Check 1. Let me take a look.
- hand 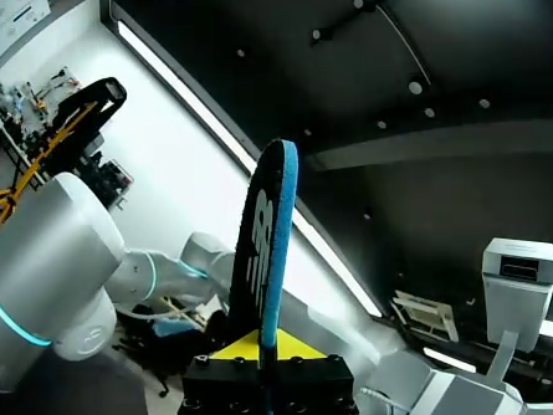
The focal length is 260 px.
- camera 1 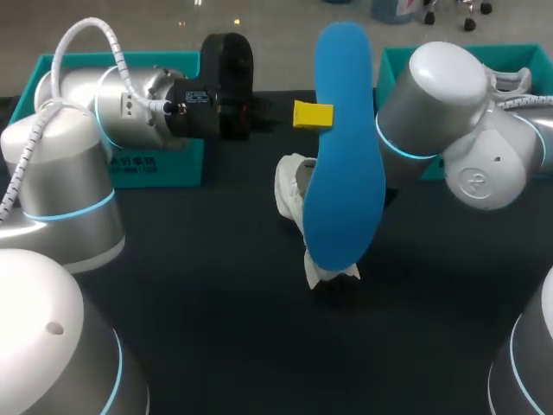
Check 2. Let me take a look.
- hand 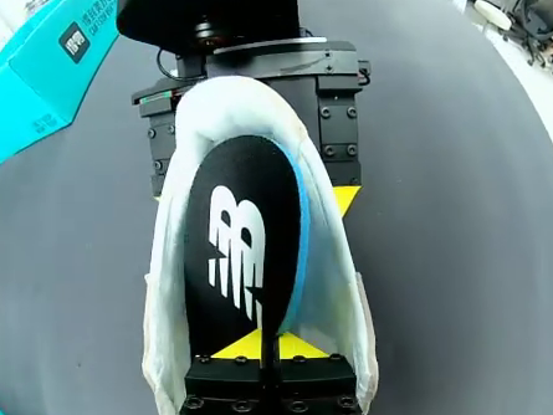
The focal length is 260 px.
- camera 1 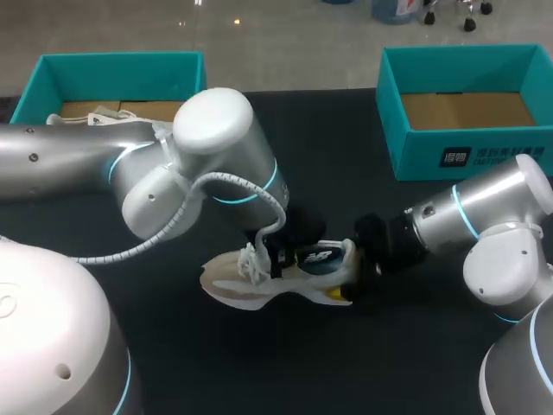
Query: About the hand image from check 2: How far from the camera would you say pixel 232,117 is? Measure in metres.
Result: 0.10m from the camera.
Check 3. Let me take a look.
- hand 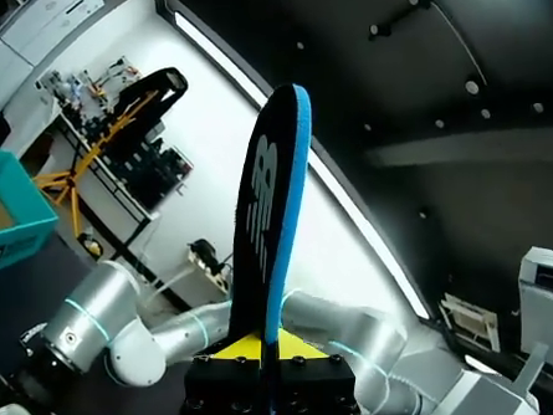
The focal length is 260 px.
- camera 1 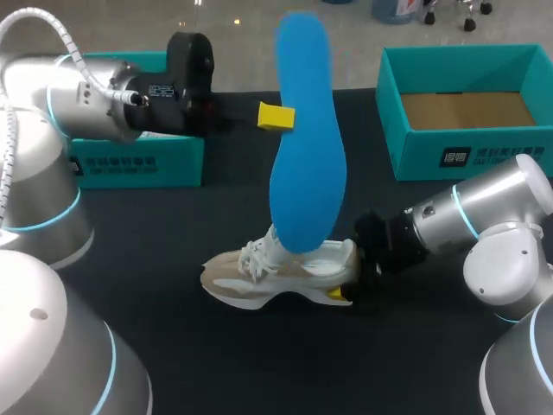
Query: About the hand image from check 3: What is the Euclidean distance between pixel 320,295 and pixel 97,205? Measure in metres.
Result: Around 3.17m.
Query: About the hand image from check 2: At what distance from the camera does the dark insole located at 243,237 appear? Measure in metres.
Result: 0.10m from the camera.
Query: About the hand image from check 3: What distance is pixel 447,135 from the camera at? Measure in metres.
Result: Its depth is about 1.80m.
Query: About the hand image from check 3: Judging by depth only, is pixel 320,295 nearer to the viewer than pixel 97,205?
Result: Nope.
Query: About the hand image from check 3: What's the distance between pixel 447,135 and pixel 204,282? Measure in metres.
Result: Roughly 2.99m.
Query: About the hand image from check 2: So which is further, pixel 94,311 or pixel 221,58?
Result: That would be pixel 94,311.
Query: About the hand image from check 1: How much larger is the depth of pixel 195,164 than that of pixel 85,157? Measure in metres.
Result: I'd say 1.00m.
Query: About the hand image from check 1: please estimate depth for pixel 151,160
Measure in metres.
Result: Somewhere near 2.79m.
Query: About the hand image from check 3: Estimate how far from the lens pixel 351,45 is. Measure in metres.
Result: About 2.26m from the camera.
